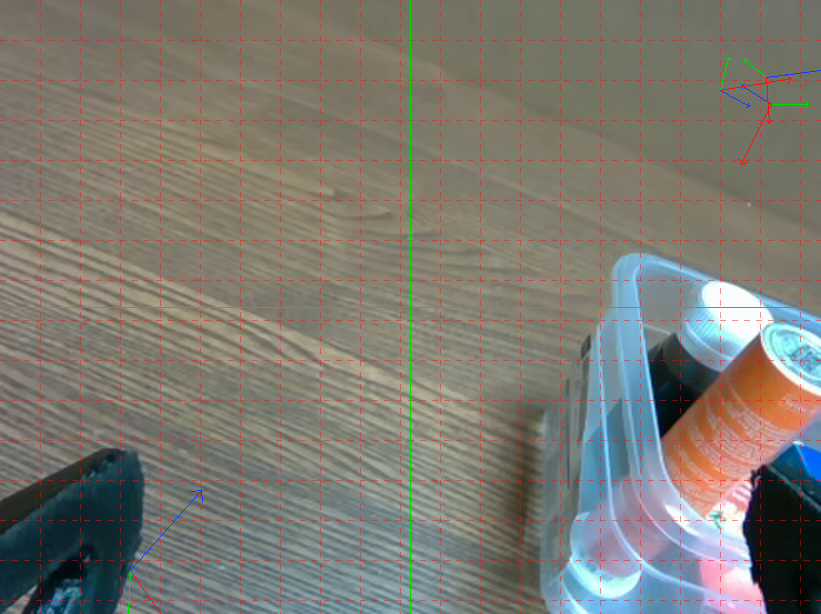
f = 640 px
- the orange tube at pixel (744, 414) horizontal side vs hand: right
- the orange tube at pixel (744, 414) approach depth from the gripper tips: 7.5 cm
